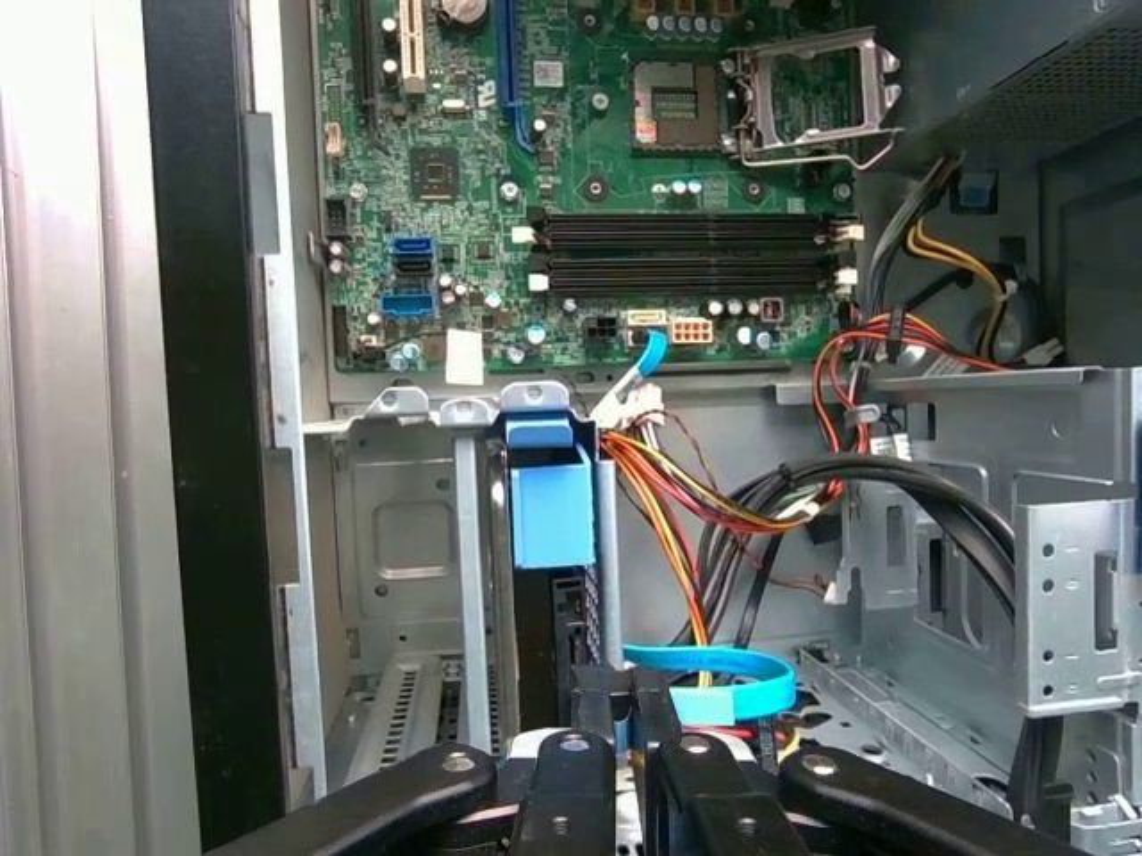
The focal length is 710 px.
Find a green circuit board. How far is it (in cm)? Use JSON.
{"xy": [422, 164], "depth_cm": 31.6}
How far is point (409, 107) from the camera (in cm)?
31.5
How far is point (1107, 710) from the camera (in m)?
0.21
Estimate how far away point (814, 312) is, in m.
0.34
